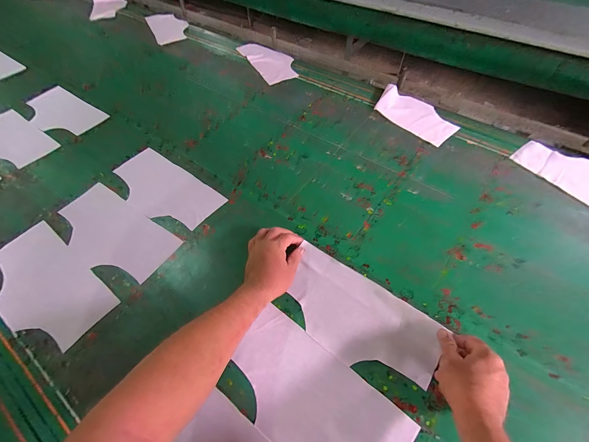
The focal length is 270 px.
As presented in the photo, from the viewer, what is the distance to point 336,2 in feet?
4.83

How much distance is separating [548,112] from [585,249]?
1.23 meters

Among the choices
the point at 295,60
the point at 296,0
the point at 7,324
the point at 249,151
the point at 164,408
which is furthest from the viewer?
the point at 296,0

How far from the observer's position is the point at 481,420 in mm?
313

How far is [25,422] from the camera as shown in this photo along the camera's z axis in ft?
1.53

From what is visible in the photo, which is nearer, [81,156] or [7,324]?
[7,324]

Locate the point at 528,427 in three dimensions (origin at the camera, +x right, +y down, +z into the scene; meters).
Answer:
(0.350, 0.309, 0.402)

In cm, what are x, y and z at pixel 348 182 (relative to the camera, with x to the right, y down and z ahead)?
(13.4, -9.4, 66.5)

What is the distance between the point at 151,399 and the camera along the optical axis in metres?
0.29

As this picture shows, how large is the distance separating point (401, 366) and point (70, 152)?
0.98 meters

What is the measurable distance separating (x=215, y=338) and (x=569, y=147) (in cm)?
102.1

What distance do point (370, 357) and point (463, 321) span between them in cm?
18.5

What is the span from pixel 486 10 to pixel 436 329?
1.57m

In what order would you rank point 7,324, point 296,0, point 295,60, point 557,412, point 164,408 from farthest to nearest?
point 296,0 > point 295,60 > point 7,324 > point 557,412 > point 164,408

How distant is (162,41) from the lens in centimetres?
115.1

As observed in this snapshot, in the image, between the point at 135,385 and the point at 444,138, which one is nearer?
the point at 135,385

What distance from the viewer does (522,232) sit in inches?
23.01

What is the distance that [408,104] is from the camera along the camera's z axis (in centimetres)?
83.1

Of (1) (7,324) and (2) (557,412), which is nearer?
(2) (557,412)

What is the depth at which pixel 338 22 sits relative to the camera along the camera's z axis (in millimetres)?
1531

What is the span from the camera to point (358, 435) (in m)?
0.40

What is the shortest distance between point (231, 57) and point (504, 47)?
1186 millimetres

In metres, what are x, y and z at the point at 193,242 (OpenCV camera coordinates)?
(-0.219, 0.047, 0.581)
